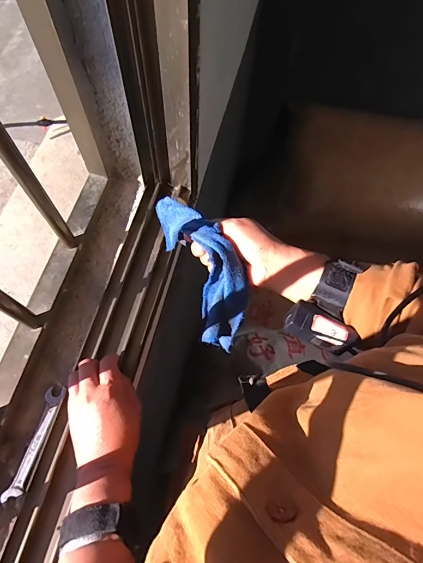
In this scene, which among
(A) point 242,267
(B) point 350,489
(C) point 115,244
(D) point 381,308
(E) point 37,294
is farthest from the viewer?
(C) point 115,244

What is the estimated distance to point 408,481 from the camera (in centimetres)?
14.9

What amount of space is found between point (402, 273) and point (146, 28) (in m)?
0.340

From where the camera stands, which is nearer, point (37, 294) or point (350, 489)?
point (350, 489)

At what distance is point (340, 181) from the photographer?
1168 mm

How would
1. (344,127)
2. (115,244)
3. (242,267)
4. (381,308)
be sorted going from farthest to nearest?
1. (344,127)
2. (115,244)
3. (242,267)
4. (381,308)

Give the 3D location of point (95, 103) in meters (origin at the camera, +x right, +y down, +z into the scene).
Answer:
(-0.151, -0.233, 0.449)

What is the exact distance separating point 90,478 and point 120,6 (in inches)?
17.36

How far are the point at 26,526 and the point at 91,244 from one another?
1.163 feet

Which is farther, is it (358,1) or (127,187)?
(358,1)

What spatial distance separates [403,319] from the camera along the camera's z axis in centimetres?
33.1

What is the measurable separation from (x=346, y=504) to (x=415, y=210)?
1282mm

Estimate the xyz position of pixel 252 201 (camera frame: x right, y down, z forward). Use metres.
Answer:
(0.160, -0.318, 1.361)

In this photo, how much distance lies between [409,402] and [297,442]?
0.072 meters

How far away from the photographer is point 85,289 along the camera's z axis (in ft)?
1.650

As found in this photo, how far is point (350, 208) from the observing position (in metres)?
1.192

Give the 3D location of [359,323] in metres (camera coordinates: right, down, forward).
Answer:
(0.149, 0.042, 0.348)

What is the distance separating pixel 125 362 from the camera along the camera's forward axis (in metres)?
0.436

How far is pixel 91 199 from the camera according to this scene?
1.733 ft

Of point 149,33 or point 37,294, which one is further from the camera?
point 37,294

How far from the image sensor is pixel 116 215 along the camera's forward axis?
552 millimetres

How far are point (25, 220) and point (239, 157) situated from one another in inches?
47.33

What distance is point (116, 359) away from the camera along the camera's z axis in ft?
1.403
